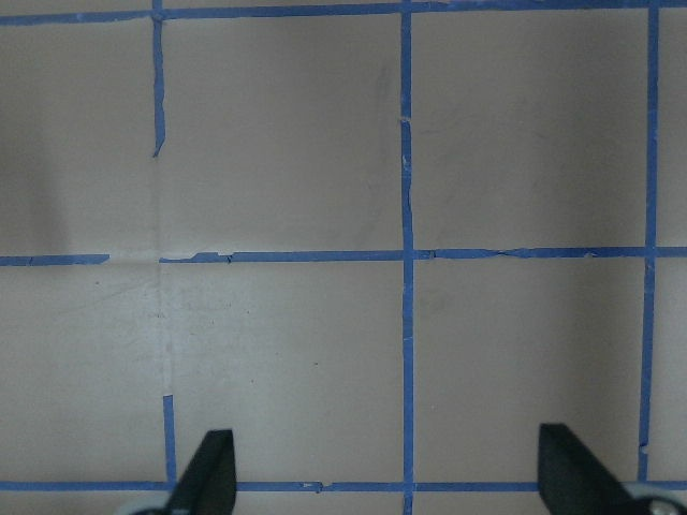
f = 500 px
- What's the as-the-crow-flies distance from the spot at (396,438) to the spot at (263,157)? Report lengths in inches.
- around 12.5 inches
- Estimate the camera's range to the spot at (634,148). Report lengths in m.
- around 0.486 meters
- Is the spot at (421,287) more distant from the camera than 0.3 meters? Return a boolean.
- true
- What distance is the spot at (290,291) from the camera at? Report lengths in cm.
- around 50.6 centimeters
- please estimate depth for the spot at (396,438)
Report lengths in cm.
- around 51.4 centimeters
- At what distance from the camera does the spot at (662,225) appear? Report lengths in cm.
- around 49.1 centimeters
